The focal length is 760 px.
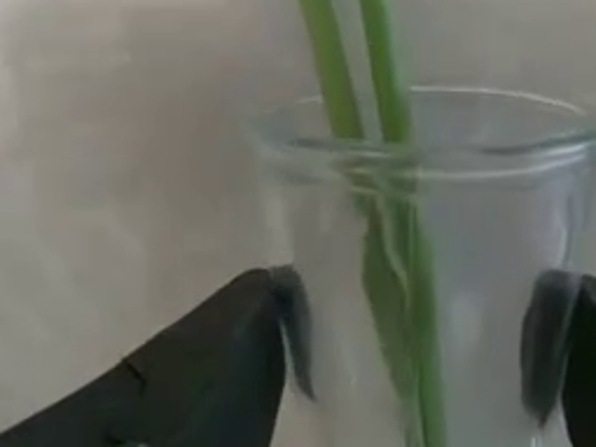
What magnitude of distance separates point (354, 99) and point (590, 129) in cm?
4.1

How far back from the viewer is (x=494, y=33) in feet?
0.400

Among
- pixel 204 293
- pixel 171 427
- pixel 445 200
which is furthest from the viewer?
pixel 204 293

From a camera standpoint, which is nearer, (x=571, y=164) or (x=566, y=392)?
(x=566, y=392)

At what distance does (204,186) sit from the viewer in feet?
0.444

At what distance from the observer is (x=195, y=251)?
0.463 feet

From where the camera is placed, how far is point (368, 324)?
126 mm

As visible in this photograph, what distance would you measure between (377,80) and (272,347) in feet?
0.163

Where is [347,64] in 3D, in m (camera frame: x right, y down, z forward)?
(0.008, -0.026, 0.124)

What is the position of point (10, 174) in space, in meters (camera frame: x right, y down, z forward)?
(-0.050, -0.009, 0.136)

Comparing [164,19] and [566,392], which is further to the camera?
[164,19]

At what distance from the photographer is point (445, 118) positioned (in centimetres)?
12.5

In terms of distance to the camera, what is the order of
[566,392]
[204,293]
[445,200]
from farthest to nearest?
[204,293]
[445,200]
[566,392]

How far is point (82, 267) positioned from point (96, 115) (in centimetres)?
3.0

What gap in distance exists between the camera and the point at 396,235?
0.120 m

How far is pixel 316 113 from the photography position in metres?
0.127

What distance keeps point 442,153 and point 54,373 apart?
8.9cm

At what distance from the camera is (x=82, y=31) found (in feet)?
0.409

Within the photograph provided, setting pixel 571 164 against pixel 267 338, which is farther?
pixel 571 164

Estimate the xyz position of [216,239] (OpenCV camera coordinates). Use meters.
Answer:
(-0.015, 0.003, 0.140)

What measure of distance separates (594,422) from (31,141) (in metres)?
0.100

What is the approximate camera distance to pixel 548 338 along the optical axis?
97 mm
